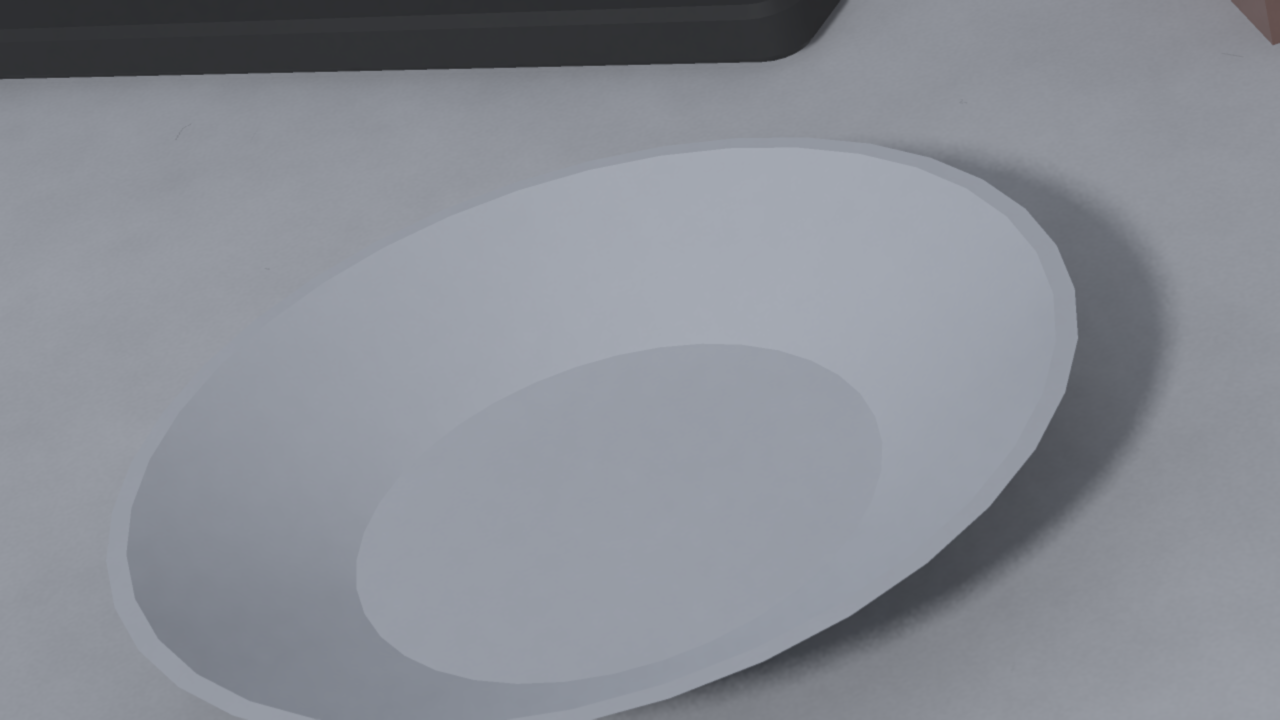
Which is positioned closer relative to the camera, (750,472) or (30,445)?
(750,472)

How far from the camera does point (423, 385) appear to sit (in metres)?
0.463

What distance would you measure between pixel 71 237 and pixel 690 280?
0.149 meters

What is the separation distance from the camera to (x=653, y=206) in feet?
1.550

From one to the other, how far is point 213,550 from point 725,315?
0.288ft

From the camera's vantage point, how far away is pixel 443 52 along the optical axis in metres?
0.570

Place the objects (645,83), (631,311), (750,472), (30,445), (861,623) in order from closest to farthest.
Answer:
(861,623) < (750,472) < (631,311) < (30,445) < (645,83)

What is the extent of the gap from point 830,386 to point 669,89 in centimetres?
11.8

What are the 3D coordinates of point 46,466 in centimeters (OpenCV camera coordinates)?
(-9.8, 1.8, 49.1)

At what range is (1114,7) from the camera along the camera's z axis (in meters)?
0.522

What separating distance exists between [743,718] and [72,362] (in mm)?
178

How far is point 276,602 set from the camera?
421 millimetres

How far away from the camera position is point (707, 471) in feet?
1.412

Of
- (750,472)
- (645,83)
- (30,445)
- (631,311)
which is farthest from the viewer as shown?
(645,83)

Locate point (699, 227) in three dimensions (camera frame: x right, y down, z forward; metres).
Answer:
(0.009, -0.021, 0.468)

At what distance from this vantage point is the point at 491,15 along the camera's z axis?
0.562m

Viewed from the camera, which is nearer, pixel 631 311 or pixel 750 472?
pixel 750 472

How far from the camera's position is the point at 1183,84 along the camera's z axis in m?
0.493

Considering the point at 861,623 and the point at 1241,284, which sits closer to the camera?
the point at 861,623

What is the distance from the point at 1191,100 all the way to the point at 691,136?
0.089 metres

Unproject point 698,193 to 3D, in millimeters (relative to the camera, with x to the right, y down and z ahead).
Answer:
(9, -26, 470)

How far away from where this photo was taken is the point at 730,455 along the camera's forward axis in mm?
432
